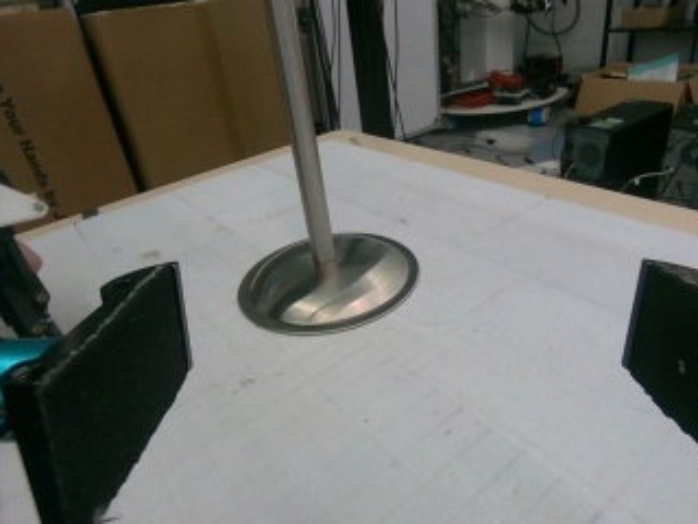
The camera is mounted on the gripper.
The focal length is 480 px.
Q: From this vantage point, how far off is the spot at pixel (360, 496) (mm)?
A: It's roughly 216 mm from the lens.
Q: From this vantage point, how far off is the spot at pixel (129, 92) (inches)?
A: Approximately 67.9 in.
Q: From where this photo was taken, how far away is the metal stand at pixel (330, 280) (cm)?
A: It's roughly 37.4 cm from the lens.
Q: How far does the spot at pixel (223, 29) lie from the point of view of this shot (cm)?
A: It's 184.2 cm away.
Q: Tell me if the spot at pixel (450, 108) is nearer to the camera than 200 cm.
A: no
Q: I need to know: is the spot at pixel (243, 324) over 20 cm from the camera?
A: yes
